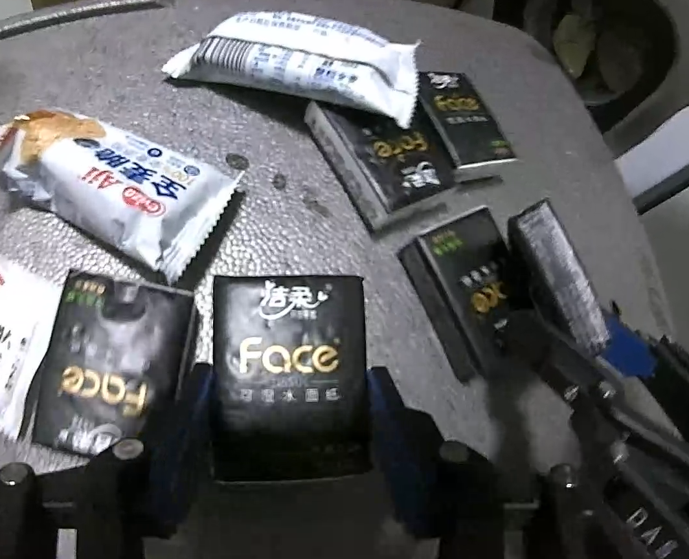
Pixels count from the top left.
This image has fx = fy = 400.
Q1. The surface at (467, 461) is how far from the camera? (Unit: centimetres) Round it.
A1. 8 centimetres

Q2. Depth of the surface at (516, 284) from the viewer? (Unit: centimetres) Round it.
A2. 17 centimetres

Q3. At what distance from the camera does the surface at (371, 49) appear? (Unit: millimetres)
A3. 159 millimetres

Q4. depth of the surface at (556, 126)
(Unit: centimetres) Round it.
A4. 27 centimetres

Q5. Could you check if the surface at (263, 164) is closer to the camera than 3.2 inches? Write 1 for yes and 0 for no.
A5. 0

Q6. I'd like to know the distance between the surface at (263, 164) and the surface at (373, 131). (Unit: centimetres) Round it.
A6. 5 centimetres

